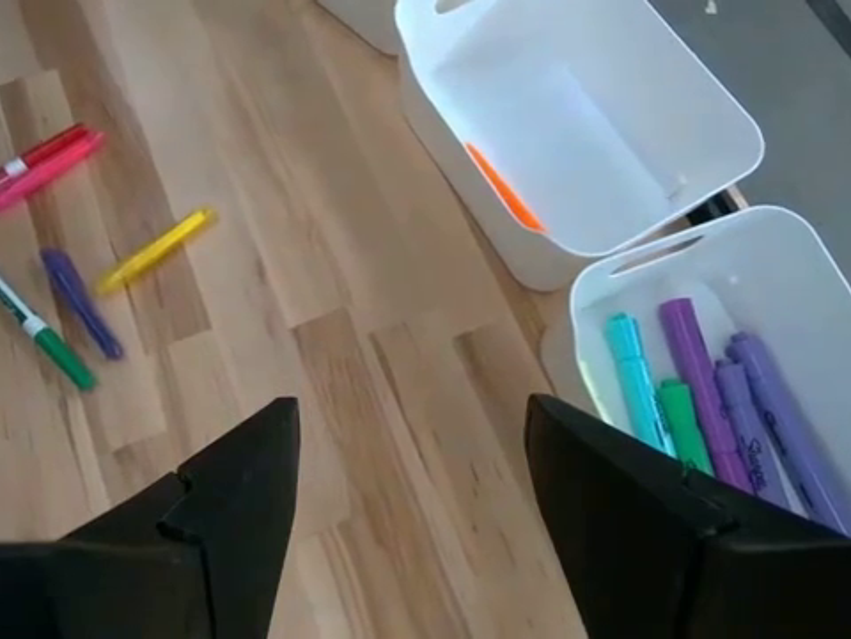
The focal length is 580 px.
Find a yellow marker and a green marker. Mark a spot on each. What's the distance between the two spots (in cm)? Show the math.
Yellow marker: at (163, 245), depth ~ 36.5 cm
Green marker: at (45, 338), depth ~ 34.5 cm
Gap in the image plane ~ 8.7 cm
Depth gap = 36.5 - 34.5 = 2.0 cm
Distance = sqrt(gap in the image plane**2 + depth gap**2) = sqrt(8.7**2 + 2.0**2) = 8.9 cm
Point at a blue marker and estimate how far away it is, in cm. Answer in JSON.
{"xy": [624, 336], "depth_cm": 33.8}
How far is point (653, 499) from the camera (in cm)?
6.7
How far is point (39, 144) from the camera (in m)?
0.389
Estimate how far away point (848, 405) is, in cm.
30.0
